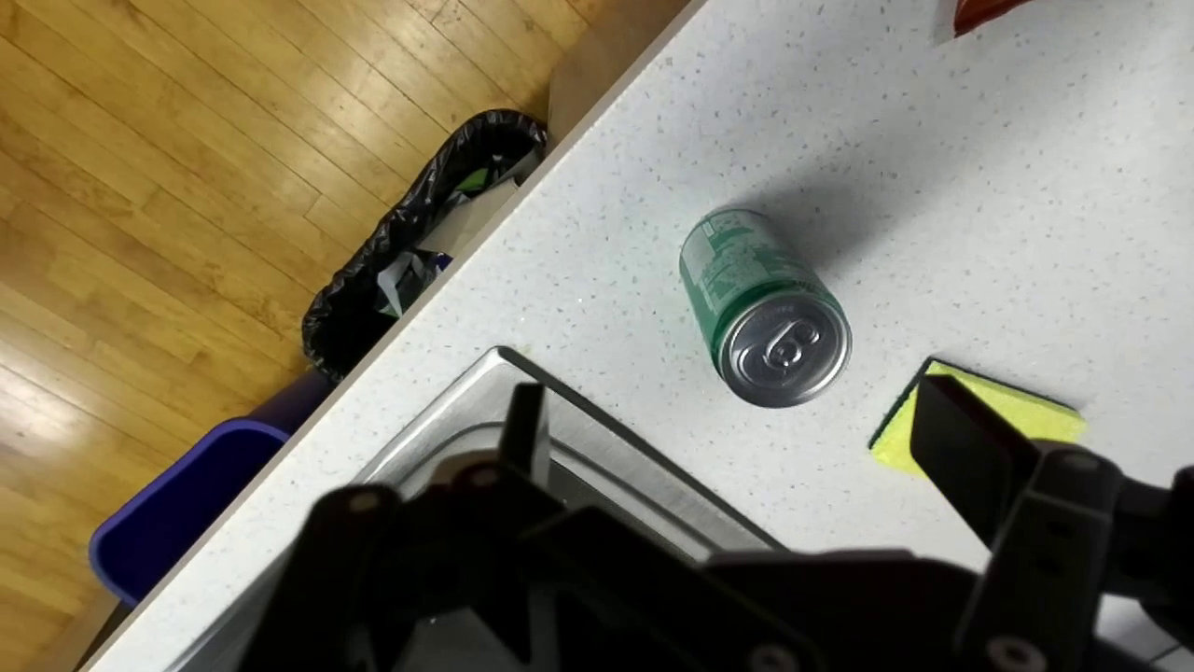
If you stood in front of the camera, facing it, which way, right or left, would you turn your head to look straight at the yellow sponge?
Left.
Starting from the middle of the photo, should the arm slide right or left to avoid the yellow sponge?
Left.
